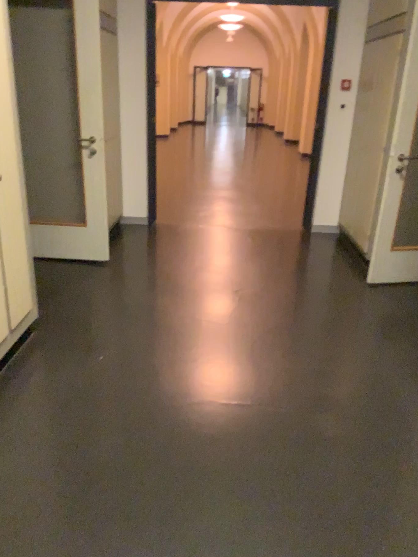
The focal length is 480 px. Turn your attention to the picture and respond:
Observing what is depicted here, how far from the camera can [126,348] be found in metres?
2.80

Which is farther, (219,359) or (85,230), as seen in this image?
(85,230)

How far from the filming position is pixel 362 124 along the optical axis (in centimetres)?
441

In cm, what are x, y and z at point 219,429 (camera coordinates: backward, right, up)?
(-216, 5, -67)

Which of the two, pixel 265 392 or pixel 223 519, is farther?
pixel 265 392

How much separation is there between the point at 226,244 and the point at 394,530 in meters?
3.20

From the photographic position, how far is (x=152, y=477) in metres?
1.87

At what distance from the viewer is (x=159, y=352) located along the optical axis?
2.78 m

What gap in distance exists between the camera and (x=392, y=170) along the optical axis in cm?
348

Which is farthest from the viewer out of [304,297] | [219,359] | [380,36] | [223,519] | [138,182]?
[138,182]

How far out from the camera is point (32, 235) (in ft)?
13.2

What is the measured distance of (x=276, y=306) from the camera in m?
3.42

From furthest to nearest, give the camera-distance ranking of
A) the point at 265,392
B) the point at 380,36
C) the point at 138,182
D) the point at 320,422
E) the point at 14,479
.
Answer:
the point at 138,182 > the point at 380,36 > the point at 265,392 > the point at 320,422 > the point at 14,479

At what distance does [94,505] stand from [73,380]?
2.73 ft

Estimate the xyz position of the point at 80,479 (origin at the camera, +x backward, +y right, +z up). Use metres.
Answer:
(-1.84, -0.49, -0.77)

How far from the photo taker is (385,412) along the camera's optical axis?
2.33m

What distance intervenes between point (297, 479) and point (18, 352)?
165cm

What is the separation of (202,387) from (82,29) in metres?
2.70

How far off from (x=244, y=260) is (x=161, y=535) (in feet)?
9.37

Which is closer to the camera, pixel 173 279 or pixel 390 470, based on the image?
pixel 390 470

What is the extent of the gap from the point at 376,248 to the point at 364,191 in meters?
0.74

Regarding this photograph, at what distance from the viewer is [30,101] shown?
3760mm

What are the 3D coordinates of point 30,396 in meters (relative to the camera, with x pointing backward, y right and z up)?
(-2.32, -0.86, -0.57)
